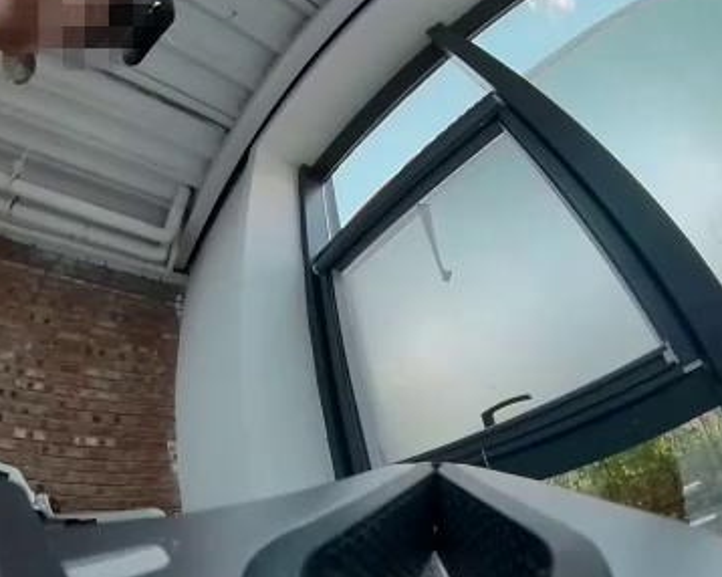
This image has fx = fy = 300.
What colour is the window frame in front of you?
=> Dark grey.
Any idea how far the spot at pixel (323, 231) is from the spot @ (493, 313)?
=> 88.0 cm
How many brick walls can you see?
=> One.
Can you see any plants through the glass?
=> Yes, some greenery outside.
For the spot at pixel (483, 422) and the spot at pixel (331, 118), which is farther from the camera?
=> The spot at pixel (331, 118)
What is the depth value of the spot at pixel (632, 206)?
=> 37.3 cm
